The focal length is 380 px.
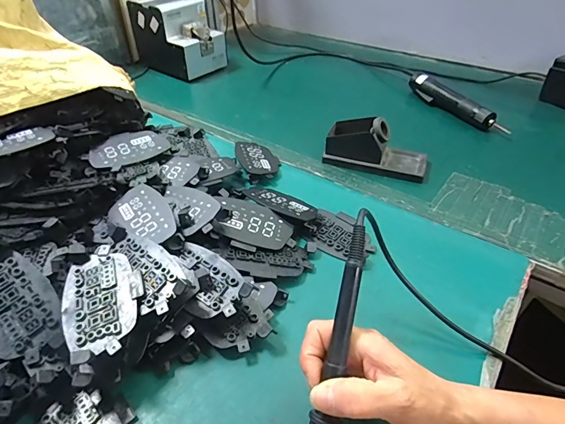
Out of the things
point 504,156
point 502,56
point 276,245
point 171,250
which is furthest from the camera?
point 502,56

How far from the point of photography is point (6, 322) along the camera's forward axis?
0.33 metres

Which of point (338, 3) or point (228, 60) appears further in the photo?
point (338, 3)

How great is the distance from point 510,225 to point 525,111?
372mm

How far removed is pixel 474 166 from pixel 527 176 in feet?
0.24

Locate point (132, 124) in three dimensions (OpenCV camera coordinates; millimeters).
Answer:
(-235, -138, 599)

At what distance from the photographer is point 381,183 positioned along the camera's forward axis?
56.7 centimetres

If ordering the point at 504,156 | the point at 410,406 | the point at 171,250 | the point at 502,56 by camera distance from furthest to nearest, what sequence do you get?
the point at 502,56 → the point at 504,156 → the point at 171,250 → the point at 410,406

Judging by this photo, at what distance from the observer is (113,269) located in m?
0.36

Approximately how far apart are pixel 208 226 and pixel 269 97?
1.665 feet

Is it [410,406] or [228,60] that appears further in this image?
[228,60]

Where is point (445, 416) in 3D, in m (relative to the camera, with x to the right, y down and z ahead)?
(0.107, 0.134, 0.253)

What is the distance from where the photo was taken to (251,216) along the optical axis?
456 millimetres

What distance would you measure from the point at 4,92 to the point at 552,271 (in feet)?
2.20

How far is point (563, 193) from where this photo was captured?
544 mm

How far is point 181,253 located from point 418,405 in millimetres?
253

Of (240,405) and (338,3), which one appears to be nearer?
(240,405)

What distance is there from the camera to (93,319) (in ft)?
1.06

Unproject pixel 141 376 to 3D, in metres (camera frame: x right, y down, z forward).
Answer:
(-0.127, 0.148, 0.344)

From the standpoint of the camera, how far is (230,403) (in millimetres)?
326

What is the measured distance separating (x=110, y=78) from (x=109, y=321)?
38.4 centimetres

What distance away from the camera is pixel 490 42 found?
3.603 feet

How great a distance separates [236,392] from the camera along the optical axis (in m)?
0.33
